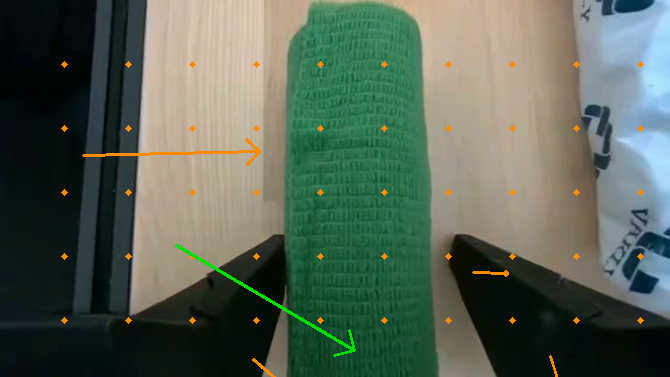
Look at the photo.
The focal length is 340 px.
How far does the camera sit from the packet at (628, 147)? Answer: 3.2 inches
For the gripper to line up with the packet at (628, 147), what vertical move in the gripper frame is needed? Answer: 1.5 inches up
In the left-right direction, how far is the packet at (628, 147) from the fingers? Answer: 2.4 inches right
